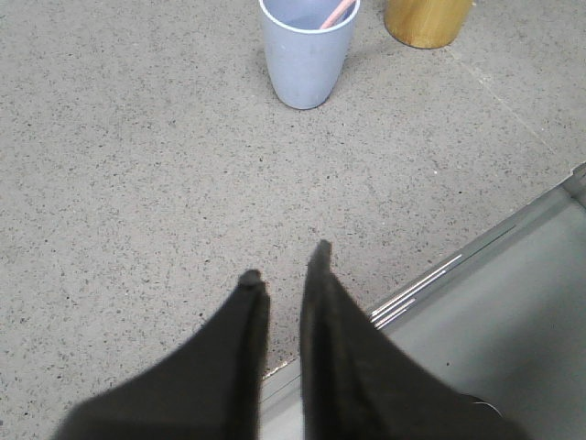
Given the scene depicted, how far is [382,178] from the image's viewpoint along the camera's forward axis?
396 mm

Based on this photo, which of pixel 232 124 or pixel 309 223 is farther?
pixel 232 124

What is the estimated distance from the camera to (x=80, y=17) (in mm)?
478

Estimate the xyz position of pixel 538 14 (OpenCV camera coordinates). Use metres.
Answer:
(0.270, -0.204, 0.499)

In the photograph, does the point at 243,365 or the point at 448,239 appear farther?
the point at 448,239

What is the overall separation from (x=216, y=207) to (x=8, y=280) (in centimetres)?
16.5

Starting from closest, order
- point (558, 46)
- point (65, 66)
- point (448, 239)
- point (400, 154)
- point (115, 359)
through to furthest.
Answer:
point (115, 359)
point (448, 239)
point (400, 154)
point (65, 66)
point (558, 46)

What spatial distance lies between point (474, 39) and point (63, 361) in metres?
0.479

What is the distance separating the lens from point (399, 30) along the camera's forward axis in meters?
0.464

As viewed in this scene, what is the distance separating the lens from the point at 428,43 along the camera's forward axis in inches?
18.21

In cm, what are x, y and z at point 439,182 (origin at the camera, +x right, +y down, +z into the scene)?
(12.7, -1.5, 39.5)

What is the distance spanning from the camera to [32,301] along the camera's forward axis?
1.106ft

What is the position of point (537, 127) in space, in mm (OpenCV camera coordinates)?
(230, -67, 426)

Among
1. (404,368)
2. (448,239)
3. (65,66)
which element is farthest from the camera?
(65,66)

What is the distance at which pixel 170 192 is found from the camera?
1.258 ft

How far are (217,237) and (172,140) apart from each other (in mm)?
106

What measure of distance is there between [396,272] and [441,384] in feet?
0.954

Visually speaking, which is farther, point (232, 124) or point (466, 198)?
point (232, 124)

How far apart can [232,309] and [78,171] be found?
0.345 metres

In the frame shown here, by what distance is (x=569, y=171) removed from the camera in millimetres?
405

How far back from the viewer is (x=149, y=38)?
46.7cm

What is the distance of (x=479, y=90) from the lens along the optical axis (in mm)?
445

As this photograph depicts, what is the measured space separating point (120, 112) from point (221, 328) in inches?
15.00
